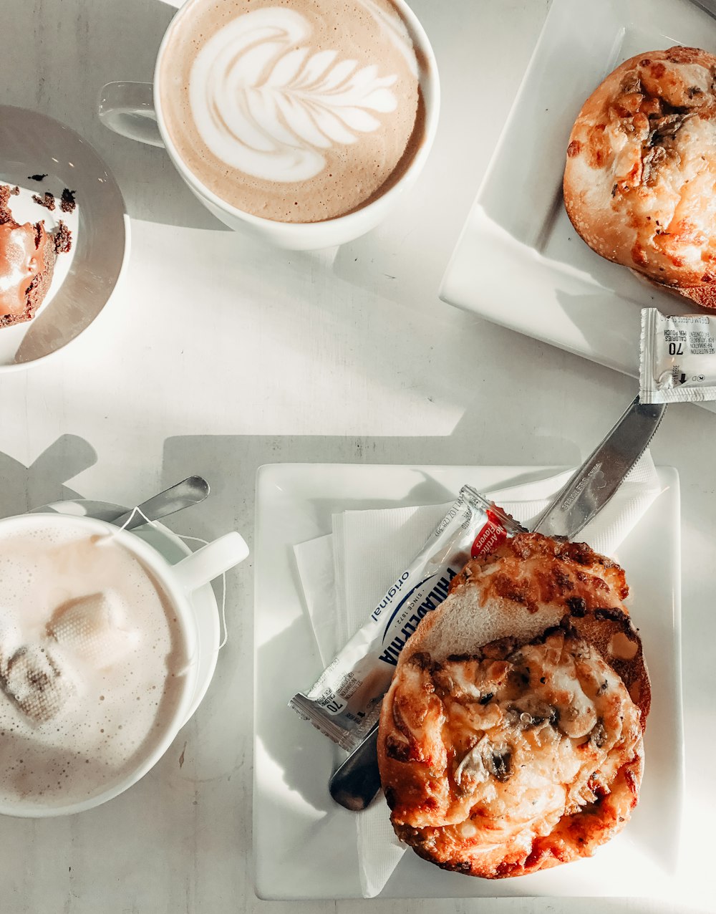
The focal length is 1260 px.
From the image, the width of the rectangular white plate seen at column 305, row 756 is estimated at 7.5 inches.
Taking its longest dimension, the white paper napkin measures about 8.1 inches.
In real life, the metal knife is about 8.6 inches long.
The metal knife is approximately 0.7 inches in width.
